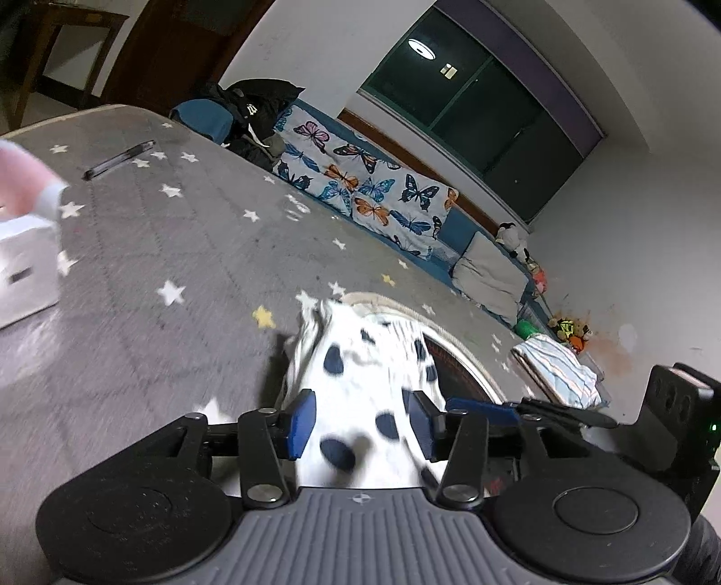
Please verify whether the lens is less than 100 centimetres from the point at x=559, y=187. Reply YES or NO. NO
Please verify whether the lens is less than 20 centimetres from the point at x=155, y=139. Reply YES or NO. NO
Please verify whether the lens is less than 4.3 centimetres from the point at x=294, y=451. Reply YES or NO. NO
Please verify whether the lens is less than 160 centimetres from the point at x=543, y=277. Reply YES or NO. NO
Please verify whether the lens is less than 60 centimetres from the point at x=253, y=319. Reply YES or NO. YES
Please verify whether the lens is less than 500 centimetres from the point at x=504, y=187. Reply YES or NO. YES
